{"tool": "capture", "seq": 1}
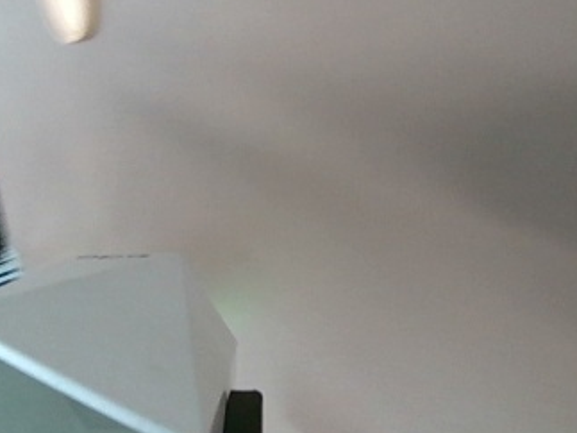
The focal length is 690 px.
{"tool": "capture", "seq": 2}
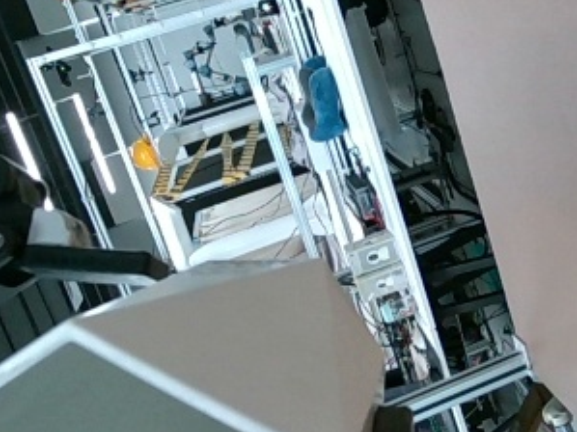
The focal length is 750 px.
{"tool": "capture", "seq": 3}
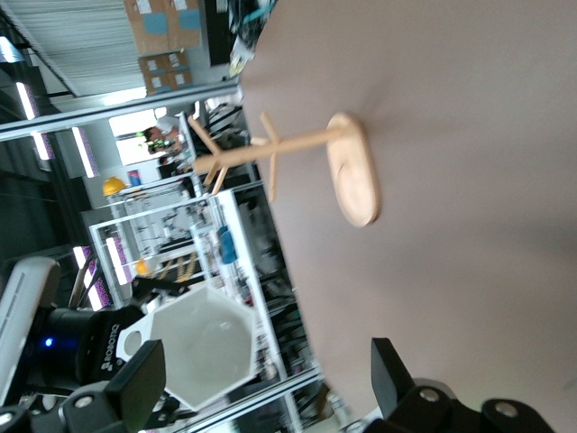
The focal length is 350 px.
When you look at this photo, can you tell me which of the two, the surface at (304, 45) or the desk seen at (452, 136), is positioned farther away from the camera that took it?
The surface at (304, 45).

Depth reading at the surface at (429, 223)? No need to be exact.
52 centimeters.

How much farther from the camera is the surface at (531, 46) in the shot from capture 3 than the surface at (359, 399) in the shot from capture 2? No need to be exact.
17 centimeters.

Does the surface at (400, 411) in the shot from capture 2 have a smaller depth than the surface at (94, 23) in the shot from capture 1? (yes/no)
Yes.

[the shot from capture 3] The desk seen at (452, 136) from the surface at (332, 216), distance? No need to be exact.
45 centimeters.

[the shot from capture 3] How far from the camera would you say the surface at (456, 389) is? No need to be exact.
58 centimeters.

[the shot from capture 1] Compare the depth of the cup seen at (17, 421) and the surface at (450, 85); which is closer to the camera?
The cup seen at (17, 421).

